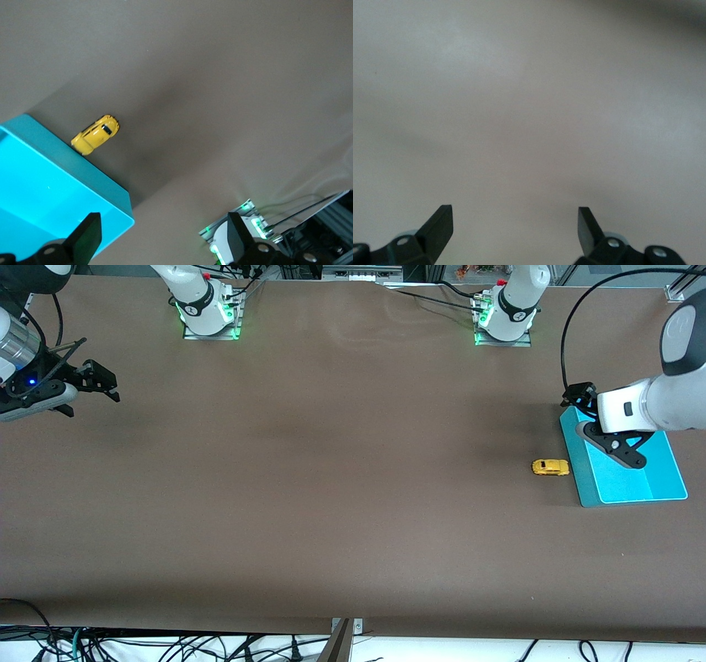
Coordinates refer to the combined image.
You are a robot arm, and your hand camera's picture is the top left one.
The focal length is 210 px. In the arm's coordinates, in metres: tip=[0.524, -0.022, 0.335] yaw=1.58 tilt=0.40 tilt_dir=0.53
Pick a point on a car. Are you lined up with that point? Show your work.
Car: at (94, 134)
Where the gripper would land: (140, 99)
Offset right in the image ≈ -0.101 m
Offset up in the image ≈ -0.057 m
Image right, in the arm's axes = (cos(yaw), sin(yaw)) = (cos(1.58), sin(1.58)) = (-0.009, 1.000)
Image up, in the arm's axes = (-sin(yaw), cos(yaw)) = (-1.000, -0.009)
Move = offset right · image right + offset up · image up = -0.101 · (-0.009, 1.000) + (-0.057) · (-1.000, -0.009) = (0.058, -0.100) m
Target = tip + move = (0.524, -0.022) + (0.058, -0.100) = (0.582, -0.122) m
Length of the move = √(0.058² + (-0.100)²) = 0.116 m
Lined up (within 0.02 m)? 0.116 ≥ 0.02, so no
